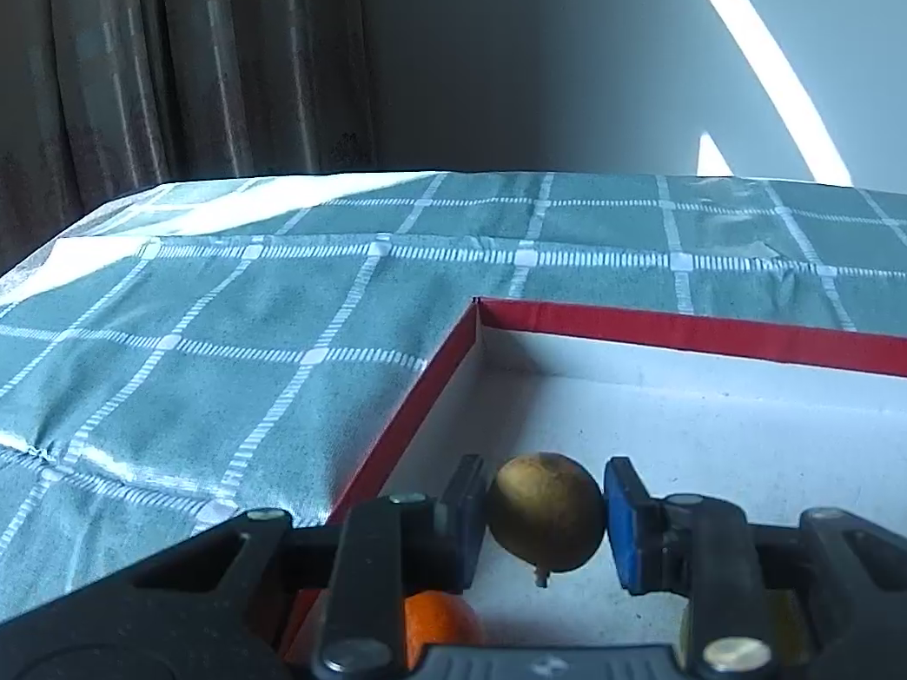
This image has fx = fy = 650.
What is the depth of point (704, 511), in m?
0.10
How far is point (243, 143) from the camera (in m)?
0.85
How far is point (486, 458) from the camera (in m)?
0.24
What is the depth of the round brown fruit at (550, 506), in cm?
13.9
